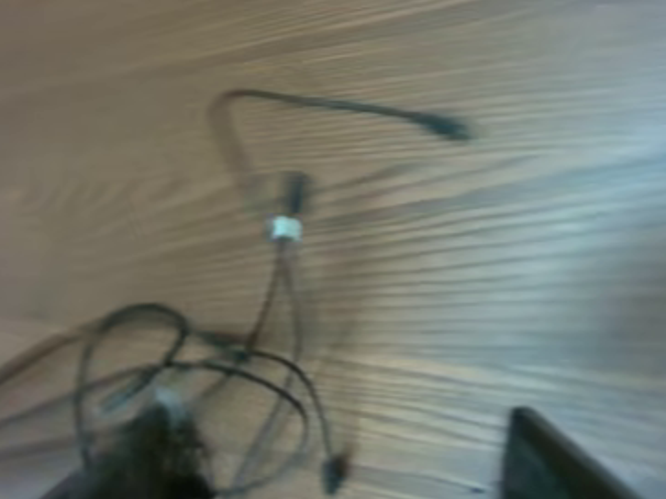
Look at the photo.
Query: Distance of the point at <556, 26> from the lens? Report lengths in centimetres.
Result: about 32.4 centimetres
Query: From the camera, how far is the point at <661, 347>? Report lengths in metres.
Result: about 0.303 metres
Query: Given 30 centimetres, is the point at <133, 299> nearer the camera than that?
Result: nope
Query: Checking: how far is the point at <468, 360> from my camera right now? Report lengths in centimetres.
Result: about 35.3 centimetres
